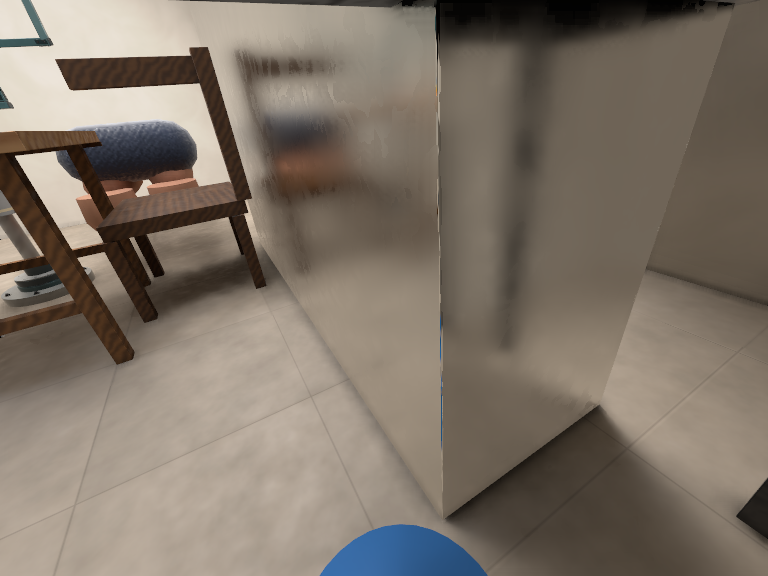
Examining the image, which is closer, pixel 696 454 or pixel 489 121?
pixel 489 121

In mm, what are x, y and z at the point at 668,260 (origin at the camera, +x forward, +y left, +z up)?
(1286, -1146, 111)

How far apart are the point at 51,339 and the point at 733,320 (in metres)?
2.533

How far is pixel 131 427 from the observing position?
0.885 metres

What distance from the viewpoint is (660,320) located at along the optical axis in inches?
42.02

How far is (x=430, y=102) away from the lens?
0.284 m

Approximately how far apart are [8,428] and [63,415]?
0.140m

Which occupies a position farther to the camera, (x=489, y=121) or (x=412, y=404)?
(x=412, y=404)

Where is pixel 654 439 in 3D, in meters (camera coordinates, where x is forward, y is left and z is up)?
(0.716, -0.606, -0.340)

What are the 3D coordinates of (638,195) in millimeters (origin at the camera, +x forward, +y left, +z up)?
(501, -400, 145)

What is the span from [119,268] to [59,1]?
301.4 centimetres

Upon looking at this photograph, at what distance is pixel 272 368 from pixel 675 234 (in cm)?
158.1

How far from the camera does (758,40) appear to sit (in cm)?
92.8

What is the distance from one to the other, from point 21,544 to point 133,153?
1.840 m

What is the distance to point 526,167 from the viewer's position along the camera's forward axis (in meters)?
0.358

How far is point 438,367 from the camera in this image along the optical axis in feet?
1.411

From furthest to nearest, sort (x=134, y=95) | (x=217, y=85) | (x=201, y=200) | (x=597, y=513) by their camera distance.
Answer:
(x=134, y=95)
(x=201, y=200)
(x=217, y=85)
(x=597, y=513)

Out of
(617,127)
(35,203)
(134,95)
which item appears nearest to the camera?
(617,127)

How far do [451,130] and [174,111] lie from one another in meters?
3.914

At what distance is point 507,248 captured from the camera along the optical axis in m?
0.396

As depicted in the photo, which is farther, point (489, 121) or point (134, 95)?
point (134, 95)

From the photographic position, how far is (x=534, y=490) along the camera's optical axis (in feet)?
2.123

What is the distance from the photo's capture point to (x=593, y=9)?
318 mm
